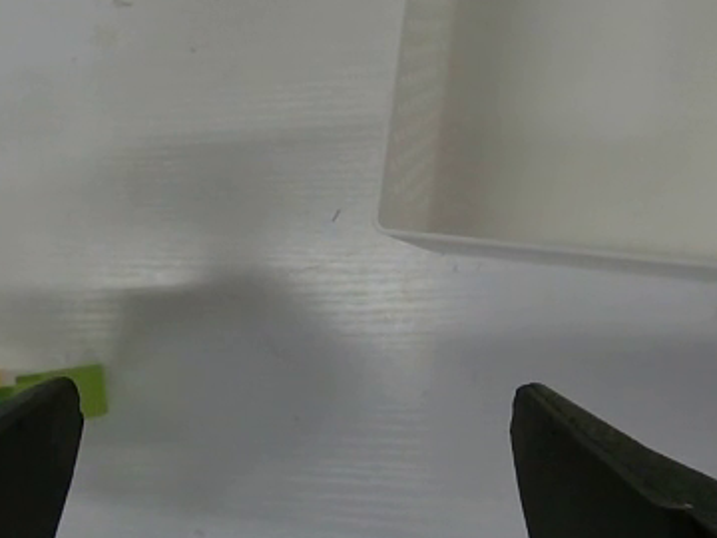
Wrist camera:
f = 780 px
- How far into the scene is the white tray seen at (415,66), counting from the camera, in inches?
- From where the picture was taken, the white tray seen at (415,66) is about 13.5 inches away.
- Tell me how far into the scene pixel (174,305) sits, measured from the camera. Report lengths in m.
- Pixel (174,305) is at a depth of 0.367 meters.
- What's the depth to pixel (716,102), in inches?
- The distance between the lens and pixel (716,102) is 12.3 inches.
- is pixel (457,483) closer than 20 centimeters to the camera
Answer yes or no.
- No.
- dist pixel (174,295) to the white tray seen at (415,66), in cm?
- A straight line from pixel (174,295) to the white tray seen at (415,66) would be 15.2 centimeters long.
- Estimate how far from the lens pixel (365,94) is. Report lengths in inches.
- The estimated depth of pixel (365,94) from the camera is 13.7 inches.
